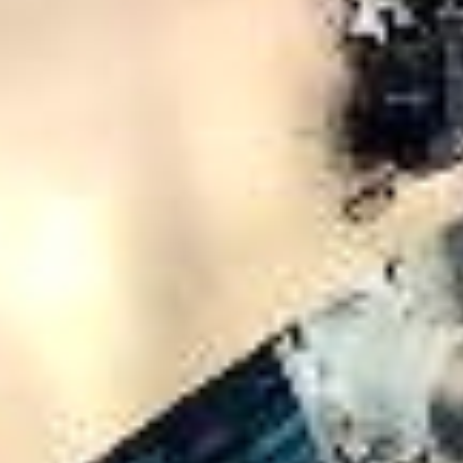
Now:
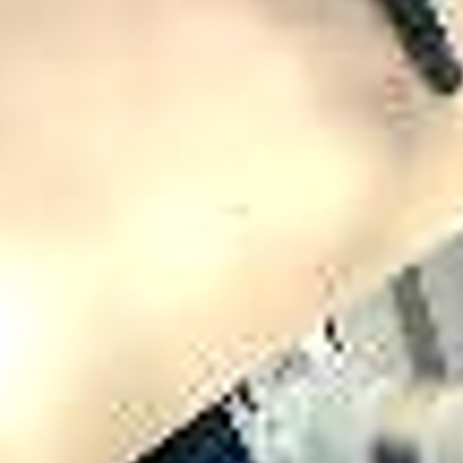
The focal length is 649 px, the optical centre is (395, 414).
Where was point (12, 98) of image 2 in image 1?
[56, 3]
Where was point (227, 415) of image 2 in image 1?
[275, 357]
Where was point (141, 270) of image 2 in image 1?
[190, 198]
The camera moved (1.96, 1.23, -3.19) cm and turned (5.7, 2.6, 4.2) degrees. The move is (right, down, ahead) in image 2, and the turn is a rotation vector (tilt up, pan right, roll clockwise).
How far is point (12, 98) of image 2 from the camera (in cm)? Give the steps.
In image 1: (56, 3)
Lens distortion: too large to triangulate
Depth ≈ 31.3 cm
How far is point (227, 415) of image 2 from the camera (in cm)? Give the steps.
In image 1: (275, 357)
Lens distortion: small
Without the rotation = (275, 357) rotated by (-5.7, -2.6, -4.2) degrees = (243, 432)
Parallax in y = 432 − 415 = 17 px
Pixels from centre = 432 − 414 = 18 px
Depth = (focal length × move down − pixels from centre × move ahead) ÷ parallax = (649 × 1.23 − 18 × (-3.19)) ÷ 17 = (798.27 − (-57.42)) ÷ 17 = 855.69 ÷ 17 = 50.3 cm
